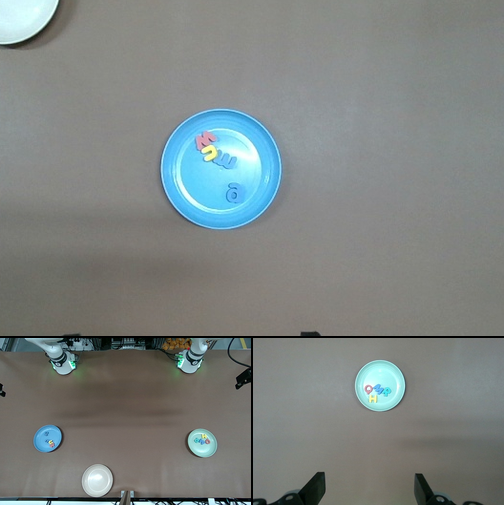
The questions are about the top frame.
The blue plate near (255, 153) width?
Around 20.1cm

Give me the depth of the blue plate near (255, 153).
Around 62.4cm

